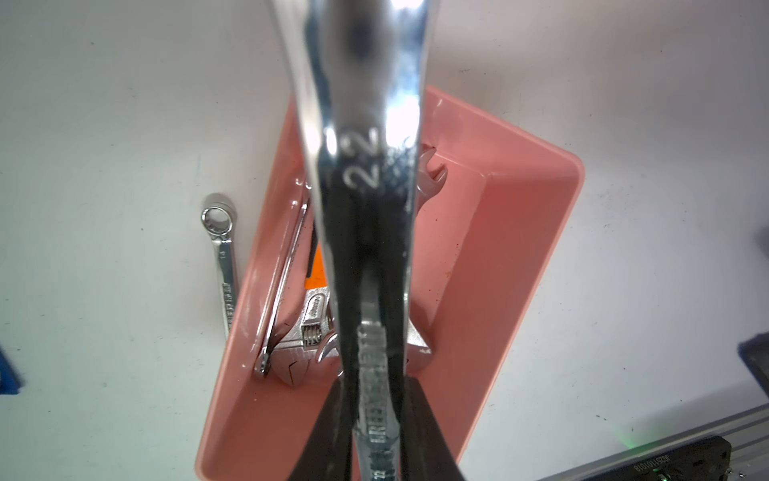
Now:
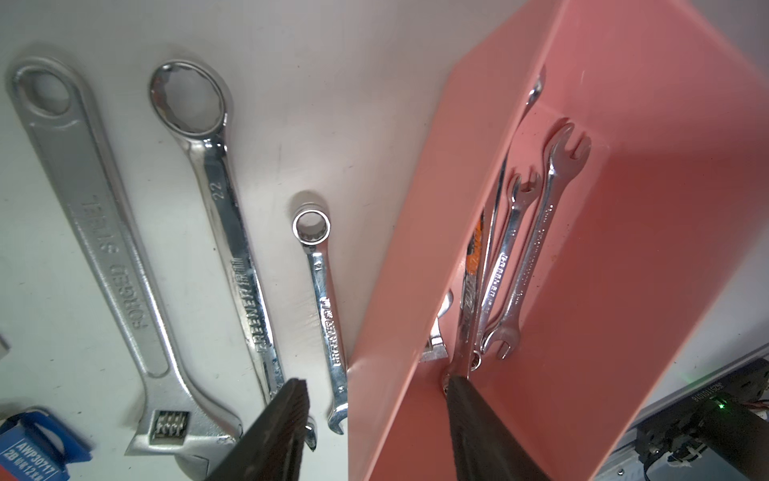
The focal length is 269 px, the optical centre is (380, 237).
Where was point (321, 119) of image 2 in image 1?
[232, 141]
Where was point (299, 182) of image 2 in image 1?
[213, 186]
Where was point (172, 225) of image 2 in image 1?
[113, 206]
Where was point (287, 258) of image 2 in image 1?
[198, 246]
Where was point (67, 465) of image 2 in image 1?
[0, 397]
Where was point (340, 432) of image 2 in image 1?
hidden
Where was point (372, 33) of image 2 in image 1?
[273, 85]
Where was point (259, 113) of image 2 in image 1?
[185, 133]
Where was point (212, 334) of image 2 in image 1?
[132, 300]
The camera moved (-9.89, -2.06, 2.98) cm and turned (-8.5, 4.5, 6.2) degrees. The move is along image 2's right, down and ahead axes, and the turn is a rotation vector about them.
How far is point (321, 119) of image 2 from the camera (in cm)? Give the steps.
In image 1: (232, 141)
Lens distortion: small
With the camera's turn undone = (232, 141) rotated by (8.5, -4.5, -6.2) degrees = (179, 107)
Parallax in x = 179 - 321 = -142 px
Pixels from centre = 179 - 380 = -201 px
Depth = (focal length * move right - pixels from centre * move ahead) / parallax = (269 * (-9.89) - (-201) * 2.98) / (-142) = (-2660.41 - (-598.98)) / (-142) = -2061.43 / (-142) = 14.5 cm
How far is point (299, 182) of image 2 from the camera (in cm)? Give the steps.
In image 1: (213, 186)
Lens distortion: small
With the camera's turn undone = (213, 186) rotated by (8.5, -4.5, -6.2) degrees = (168, 161)
Parallax in x = 168 - 299 = -131 px
Pixels from centre = 168 - 380 = -212 px
Depth = (focal length * move right - pixels from centre * move ahead) / parallax = (269 * (-9.89) - (-212) * 2.98) / (-131) = (-2660.41 - (-631.76)) / (-131) = -2028.65 / (-131) = 15.5 cm
